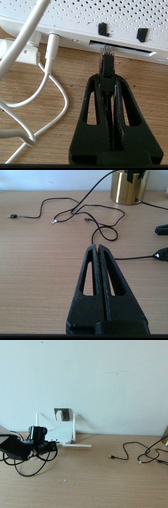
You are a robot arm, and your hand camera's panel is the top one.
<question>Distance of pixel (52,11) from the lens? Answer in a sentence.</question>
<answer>The camera is 11.1cm from pixel (52,11).</answer>
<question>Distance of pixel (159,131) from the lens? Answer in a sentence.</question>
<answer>The camera is 14.2cm from pixel (159,131).</answer>
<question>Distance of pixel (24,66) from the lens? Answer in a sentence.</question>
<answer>The camera is 14.0cm from pixel (24,66).</answer>
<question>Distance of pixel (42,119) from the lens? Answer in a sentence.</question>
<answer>The camera is 13.6cm from pixel (42,119).</answer>
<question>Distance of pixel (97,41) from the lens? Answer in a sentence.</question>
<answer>The camera is 11.9cm from pixel (97,41).</answer>
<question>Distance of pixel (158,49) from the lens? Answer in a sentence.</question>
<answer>The camera is 11.7cm from pixel (158,49).</answer>
